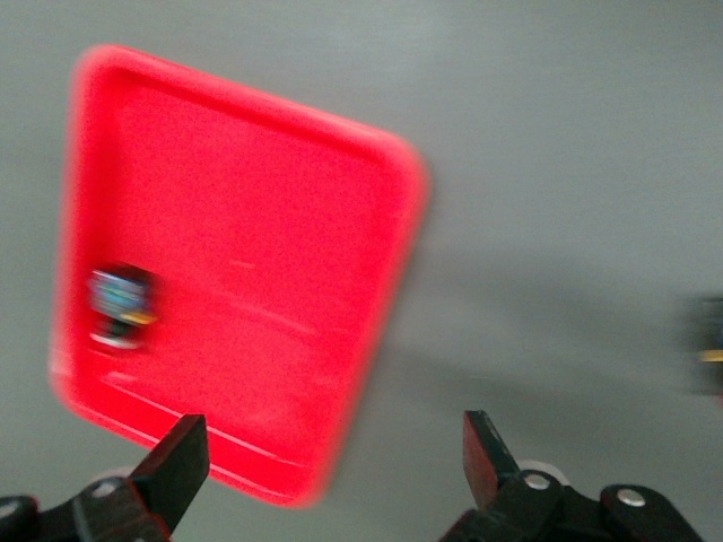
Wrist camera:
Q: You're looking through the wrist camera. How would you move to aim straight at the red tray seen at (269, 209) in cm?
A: Left: 6.6 centimeters, up: 9.8 centimeters.
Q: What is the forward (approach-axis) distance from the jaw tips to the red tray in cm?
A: About 19.1 centimeters.
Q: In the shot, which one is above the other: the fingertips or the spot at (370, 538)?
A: The fingertips.
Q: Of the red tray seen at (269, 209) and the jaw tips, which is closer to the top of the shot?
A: The red tray seen at (269, 209).
